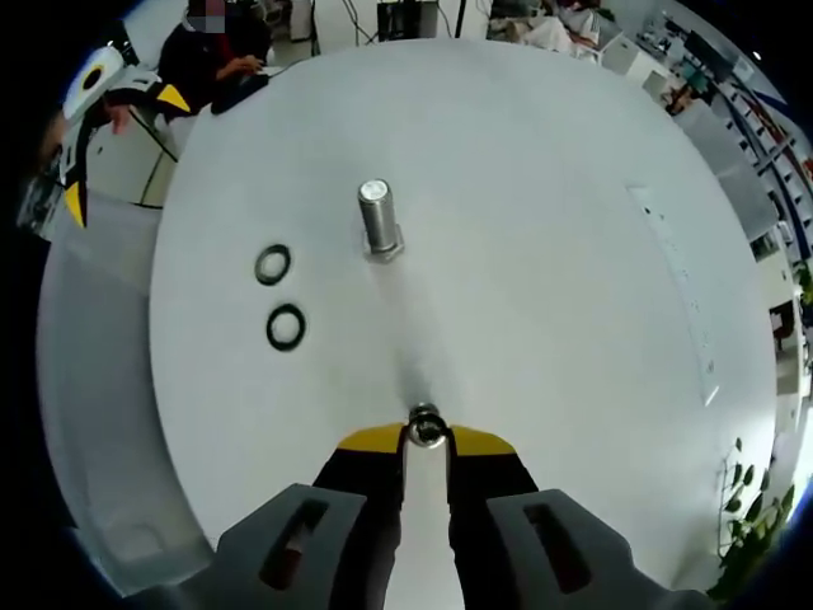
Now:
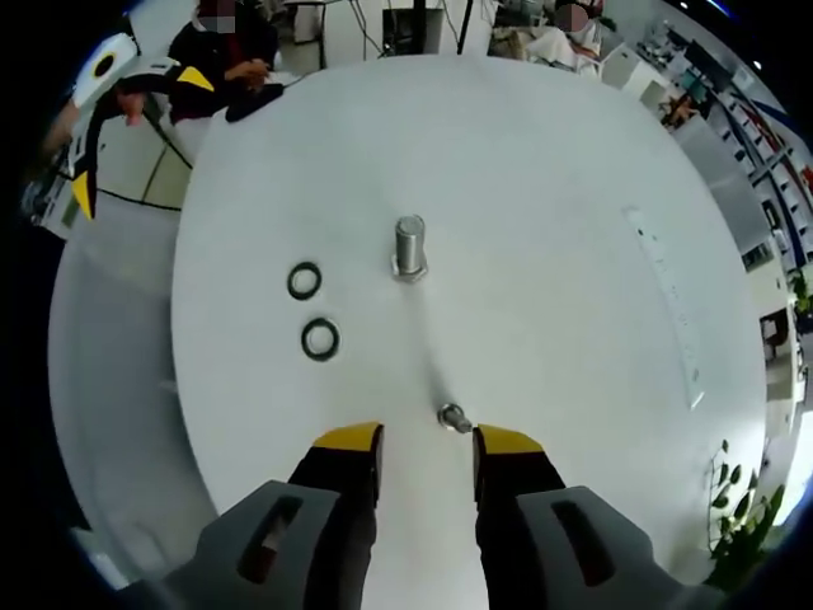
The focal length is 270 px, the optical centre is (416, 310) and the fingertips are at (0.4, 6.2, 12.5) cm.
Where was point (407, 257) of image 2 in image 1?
[376, 230]
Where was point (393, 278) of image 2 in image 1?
[365, 258]
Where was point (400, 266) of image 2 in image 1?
[372, 242]
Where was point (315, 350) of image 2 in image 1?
[280, 338]
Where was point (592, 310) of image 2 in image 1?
[595, 293]
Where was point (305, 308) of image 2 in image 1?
[272, 294]
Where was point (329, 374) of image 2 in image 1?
[294, 364]
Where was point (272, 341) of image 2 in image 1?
[239, 332]
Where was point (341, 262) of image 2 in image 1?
[312, 243]
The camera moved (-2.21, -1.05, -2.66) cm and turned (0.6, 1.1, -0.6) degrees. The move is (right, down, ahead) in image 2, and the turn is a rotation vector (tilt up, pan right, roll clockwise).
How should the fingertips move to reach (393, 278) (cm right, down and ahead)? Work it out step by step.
Match in image 1: (365, 258)
Lens distortion: small
With the camera's turn undone = (365, 258) rotated by (-0.6, -1.1, 0.6) degrees = (360, 260)
Parallax in x = 360 − 393 = -33 px
Pixels from centre = 360 − 416 = -56 px
Depth = (focal length × move right − pixels from centre × move ahead) / parallax = (270 × (-2.21) − (-56) × (-2.66)) / (-33) = (-596.7 − 148.96) / (-33) = -745.66 / (-33) = 22.6 cm
Right of the camera = (x − centre x) × depth / focal length = (393 − 416) × 22.6 / 270 = -1.9 cm
Down from the camera = (y − centre y) × depth / focal length = (278 − 310) × 22.6 / 270 = -2.7 cm
From the fingertips = (right, down, depth) − fingertips = (-1.9, -2.7, 22.6) − (0.4, 6.2, 12.5) = (-2.3, -8.9, 10.1) cm
Would the fingertips close on that exact spot? no
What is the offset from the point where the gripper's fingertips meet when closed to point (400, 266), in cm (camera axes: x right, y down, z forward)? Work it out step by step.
Match in image 1: (372, 242)
Lens distortion: small
With the camera's turn undone = (372, 242) rotated by (-0.6, -1.1, 0.6) degrees = (367, 244)
Parallax in x = 367 − 400 = -33 px
Pixels from centre = 367 − 416 = -49 px
Depth = (focal length × move right − pixels from centre × move ahead) / parallax = (270 × (-2.21) − (-49) × (-2.66)) / (-33) = (-596.7 − 130.34) / (-33) = -727.04 / (-33) = 22.0 cm
Right of the camera = (x − centre x) × depth / focal length = (400 − 416) × 22.0 / 270 = -1.3 cm
Down from the camera = (y − centre y) × depth / focal length = (266 − 310) × 22.0 / 270 = -3.6 cm
From the fingertips = (right, down, depth) − fingertips = (-1.3, -3.6, 22.0) − (0.4, 6.2, 12.5) = (-1.7, -9.8, 9.5) cm
Would the fingertips close on that exact spot? no
